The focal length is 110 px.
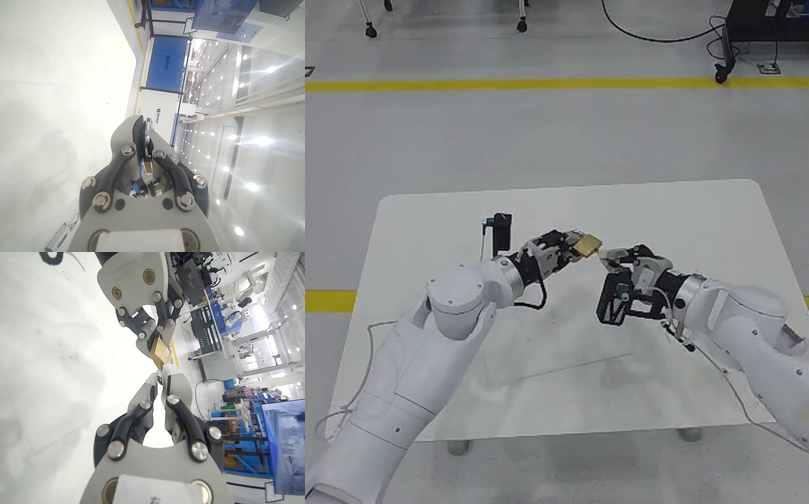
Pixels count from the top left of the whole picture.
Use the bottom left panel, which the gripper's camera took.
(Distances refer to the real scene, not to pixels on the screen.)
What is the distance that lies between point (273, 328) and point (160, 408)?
11.479 ft

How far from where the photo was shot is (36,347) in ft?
0.648

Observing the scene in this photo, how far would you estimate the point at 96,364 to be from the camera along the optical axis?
28.0 cm

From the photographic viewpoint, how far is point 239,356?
268.7 centimetres

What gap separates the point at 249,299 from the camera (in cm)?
254.7

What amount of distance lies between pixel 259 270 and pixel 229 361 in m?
5.507

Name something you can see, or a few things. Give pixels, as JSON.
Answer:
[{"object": "small silver key", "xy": [159, 374]}]

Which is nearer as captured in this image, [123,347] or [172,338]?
[123,347]

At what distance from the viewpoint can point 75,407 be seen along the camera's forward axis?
0.226 meters

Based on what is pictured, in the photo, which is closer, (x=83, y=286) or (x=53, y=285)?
(x=53, y=285)

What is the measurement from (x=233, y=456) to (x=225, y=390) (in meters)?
3.818

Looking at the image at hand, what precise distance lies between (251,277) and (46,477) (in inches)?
308.50

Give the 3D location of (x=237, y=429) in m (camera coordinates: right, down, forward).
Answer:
(1.824, 1.224, 2.359)

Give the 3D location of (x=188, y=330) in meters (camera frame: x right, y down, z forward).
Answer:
(1.022, -1.237, 3.295)

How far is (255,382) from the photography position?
509.8 cm

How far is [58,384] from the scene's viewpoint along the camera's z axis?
0.703 feet

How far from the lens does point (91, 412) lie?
248mm

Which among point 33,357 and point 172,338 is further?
point 172,338
